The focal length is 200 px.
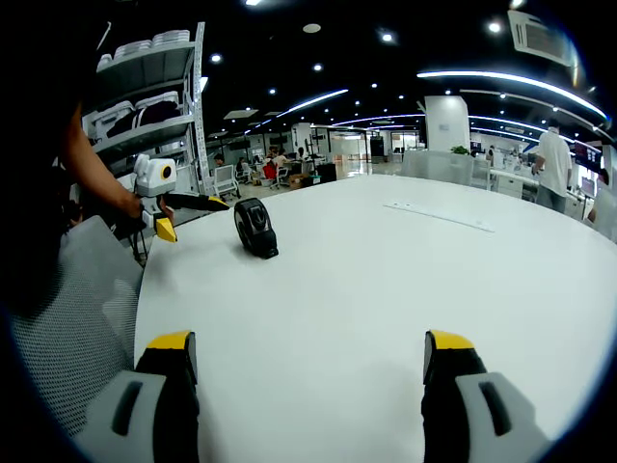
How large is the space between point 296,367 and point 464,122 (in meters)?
5.775

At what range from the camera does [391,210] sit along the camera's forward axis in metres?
0.468

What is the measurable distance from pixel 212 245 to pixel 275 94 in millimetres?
4987

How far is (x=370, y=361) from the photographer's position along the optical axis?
13.7 cm

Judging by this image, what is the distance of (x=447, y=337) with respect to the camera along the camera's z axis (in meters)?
0.086

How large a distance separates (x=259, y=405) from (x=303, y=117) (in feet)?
21.245

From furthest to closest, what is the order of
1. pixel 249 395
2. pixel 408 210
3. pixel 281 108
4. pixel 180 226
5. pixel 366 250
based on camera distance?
pixel 281 108 → pixel 180 226 → pixel 408 210 → pixel 366 250 → pixel 249 395

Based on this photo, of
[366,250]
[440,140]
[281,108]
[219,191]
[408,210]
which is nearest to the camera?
[366,250]

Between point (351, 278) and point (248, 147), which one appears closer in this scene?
point (351, 278)

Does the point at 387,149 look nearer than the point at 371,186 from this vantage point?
No

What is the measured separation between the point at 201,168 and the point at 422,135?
5588 mm

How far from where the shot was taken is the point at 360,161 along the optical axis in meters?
5.355

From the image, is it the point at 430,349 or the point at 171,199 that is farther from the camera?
the point at 171,199

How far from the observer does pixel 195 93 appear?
0.752 m

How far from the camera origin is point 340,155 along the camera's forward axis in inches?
211.88

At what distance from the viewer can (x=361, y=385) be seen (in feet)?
0.388

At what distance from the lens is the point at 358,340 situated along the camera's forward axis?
160 mm

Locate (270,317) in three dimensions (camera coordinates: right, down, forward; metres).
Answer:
(-0.043, 0.082, 0.195)

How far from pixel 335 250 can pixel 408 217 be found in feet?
0.711

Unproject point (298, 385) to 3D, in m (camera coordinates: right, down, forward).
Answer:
(-0.011, 0.111, 0.124)

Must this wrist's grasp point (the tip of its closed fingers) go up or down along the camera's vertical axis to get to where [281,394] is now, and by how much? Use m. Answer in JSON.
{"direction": "down", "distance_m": 0.054}

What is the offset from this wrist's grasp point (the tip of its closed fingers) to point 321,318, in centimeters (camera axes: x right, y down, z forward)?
(0.5, 1.8, 6.4)

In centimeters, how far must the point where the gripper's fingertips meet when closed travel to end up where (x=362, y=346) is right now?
5.6

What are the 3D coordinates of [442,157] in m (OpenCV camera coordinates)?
(0.714, -0.441, 0.899)

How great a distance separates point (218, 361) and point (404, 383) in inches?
6.10

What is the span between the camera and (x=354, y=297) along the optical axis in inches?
8.34

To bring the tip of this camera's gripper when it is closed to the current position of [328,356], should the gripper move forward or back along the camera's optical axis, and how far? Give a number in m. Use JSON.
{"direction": "forward", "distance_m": 0.022}
